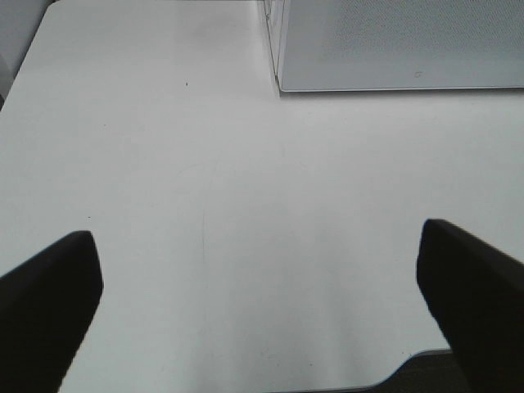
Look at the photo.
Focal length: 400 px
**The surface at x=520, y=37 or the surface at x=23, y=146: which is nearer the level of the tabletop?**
the surface at x=23, y=146

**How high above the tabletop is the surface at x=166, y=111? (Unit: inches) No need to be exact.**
0 inches

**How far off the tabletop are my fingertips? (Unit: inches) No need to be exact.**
9 inches

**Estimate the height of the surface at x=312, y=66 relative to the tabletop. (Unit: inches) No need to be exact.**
2 inches

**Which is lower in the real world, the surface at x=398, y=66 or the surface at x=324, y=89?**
the surface at x=324, y=89

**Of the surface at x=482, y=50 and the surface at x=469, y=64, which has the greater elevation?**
the surface at x=482, y=50

